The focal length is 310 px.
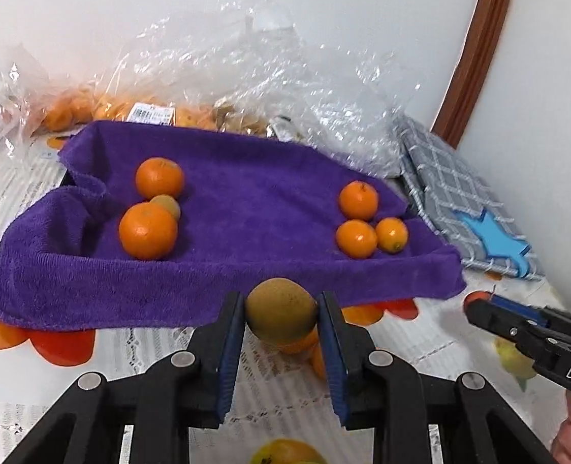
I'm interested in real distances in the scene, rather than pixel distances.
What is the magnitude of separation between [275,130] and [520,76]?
0.586m

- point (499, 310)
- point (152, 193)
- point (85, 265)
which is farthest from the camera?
point (152, 193)

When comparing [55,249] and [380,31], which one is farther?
[380,31]

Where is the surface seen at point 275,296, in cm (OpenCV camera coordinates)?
(-0.4, 2.4, 11.2)

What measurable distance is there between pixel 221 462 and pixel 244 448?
0.046 ft

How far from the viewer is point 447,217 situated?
1.285 feet

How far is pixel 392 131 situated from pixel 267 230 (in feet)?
0.863

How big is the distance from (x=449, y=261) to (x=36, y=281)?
31.0 cm

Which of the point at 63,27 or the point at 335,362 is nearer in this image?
the point at 335,362

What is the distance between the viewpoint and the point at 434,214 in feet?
1.249

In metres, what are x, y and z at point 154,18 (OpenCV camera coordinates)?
(-0.193, -0.313, 0.351)

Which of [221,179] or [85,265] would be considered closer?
[85,265]

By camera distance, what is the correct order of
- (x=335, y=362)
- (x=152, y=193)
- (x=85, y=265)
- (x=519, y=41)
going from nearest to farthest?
1. (x=335, y=362)
2. (x=85, y=265)
3. (x=152, y=193)
4. (x=519, y=41)

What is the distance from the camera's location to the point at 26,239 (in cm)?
12.7

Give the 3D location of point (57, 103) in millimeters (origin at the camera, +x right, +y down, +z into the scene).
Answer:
(-276, -153, 280)

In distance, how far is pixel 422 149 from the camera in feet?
1.551

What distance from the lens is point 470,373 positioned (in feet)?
0.227

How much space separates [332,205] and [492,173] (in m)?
0.500

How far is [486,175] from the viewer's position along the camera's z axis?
60.4 centimetres

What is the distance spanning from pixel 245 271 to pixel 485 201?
0.485 metres

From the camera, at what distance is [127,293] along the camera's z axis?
0.148m

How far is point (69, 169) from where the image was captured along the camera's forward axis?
187 mm

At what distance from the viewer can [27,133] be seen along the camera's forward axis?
23.4 cm
